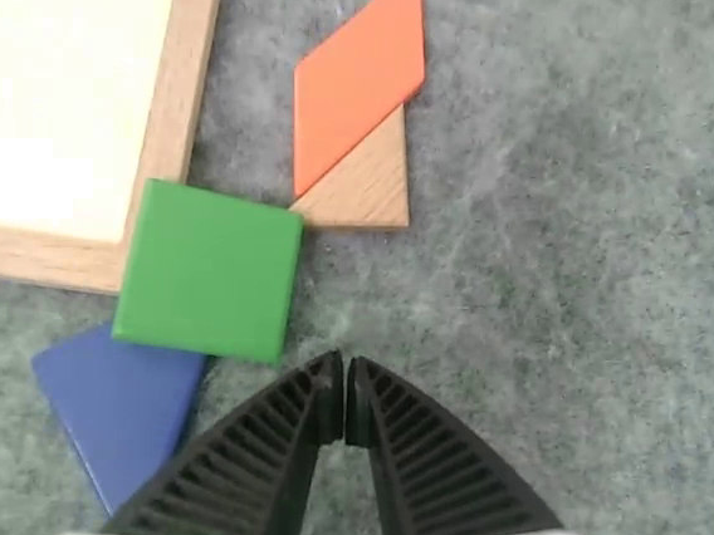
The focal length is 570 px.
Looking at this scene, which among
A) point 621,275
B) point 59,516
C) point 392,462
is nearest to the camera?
point 392,462

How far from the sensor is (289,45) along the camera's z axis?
156 mm

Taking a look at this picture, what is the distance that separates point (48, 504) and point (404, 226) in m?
0.106

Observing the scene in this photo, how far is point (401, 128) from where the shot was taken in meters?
0.155

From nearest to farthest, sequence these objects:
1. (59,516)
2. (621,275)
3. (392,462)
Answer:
(392,462), (59,516), (621,275)

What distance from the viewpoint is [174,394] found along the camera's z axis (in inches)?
5.18

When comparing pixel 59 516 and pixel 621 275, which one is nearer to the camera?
pixel 59 516

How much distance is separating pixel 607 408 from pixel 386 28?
4.77 inches

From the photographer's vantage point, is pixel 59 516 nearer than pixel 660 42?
Yes

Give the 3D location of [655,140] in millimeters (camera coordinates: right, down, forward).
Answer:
(90, -38, 171)

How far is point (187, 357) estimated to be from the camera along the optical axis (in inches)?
5.26

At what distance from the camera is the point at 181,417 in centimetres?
13.2

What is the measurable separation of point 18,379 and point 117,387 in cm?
2.4

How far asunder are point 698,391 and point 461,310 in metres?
0.074

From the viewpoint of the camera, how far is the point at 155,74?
14.5 cm

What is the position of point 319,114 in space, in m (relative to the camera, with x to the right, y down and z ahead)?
(-0.010, -0.040, 0.152)

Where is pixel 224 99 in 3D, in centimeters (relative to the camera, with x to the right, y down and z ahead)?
(-3.5, -4.4, 15.1)

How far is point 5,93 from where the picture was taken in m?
0.138

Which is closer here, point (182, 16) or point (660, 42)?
point (182, 16)

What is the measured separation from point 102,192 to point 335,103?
0.062 m

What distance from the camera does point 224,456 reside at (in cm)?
9.6

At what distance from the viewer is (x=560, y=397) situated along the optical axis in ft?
0.505

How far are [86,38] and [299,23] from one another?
54 millimetres
